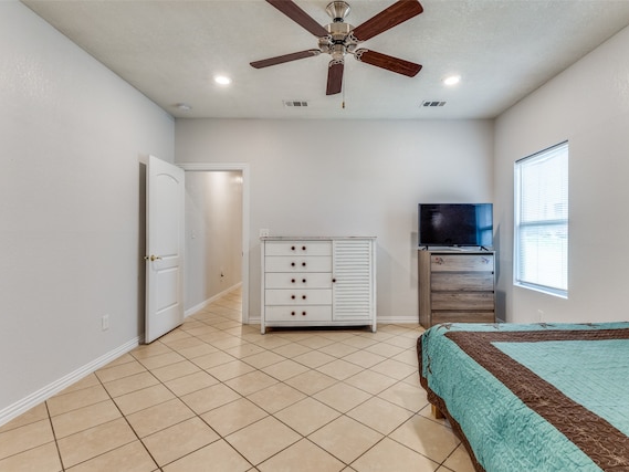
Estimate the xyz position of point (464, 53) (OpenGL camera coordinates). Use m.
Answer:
(1.23, 1.49, -2.49)

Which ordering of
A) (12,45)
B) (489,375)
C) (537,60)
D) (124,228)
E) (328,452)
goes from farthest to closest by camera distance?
1. (124,228)
2. (537,60)
3. (12,45)
4. (328,452)
5. (489,375)

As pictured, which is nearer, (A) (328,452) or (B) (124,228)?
(A) (328,452)

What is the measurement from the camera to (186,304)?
14.3 feet

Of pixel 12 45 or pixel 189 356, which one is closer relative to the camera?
pixel 12 45

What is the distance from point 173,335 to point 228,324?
0.66 metres

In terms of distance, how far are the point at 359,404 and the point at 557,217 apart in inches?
99.4

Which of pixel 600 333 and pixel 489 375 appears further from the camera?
pixel 600 333

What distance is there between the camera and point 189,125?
13.4 feet

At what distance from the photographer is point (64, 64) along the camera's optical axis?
243cm

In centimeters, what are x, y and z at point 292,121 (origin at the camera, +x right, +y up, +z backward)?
(-28, 150, -404)

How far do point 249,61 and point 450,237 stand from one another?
2884 millimetres

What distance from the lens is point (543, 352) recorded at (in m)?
1.44

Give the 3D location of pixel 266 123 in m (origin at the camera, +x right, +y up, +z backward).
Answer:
(-0.61, 1.46, -4.04)

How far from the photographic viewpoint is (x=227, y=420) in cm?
195

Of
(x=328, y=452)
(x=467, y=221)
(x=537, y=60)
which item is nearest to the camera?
(x=328, y=452)

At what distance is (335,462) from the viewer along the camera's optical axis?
157 cm

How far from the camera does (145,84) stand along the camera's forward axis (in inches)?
125

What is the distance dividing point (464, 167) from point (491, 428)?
11.6ft

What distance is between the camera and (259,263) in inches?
158

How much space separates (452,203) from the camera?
375 cm

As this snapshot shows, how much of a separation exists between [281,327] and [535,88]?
3.83 metres

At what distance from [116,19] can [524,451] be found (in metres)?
3.23
